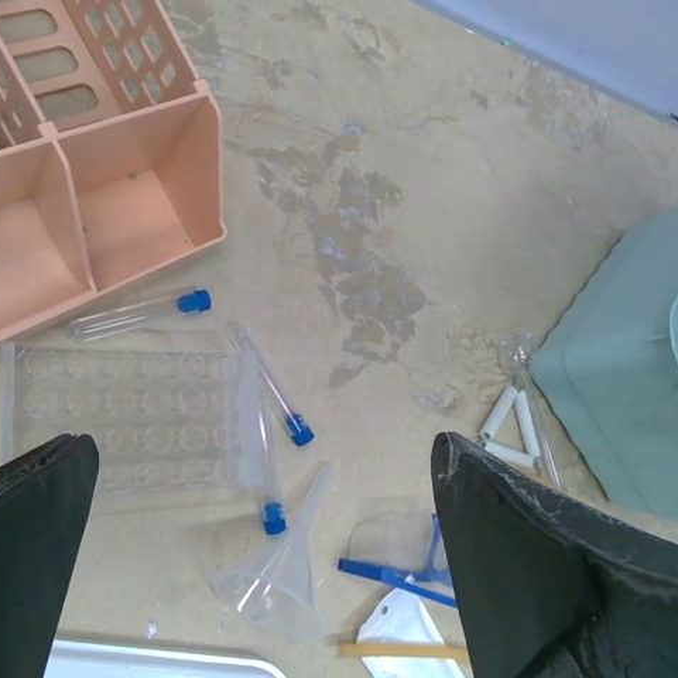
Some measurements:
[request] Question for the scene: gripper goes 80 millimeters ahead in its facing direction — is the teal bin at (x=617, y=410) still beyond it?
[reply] Yes
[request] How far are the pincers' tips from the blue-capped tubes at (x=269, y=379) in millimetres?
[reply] ~238 millimeters
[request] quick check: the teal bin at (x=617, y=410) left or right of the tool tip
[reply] Right
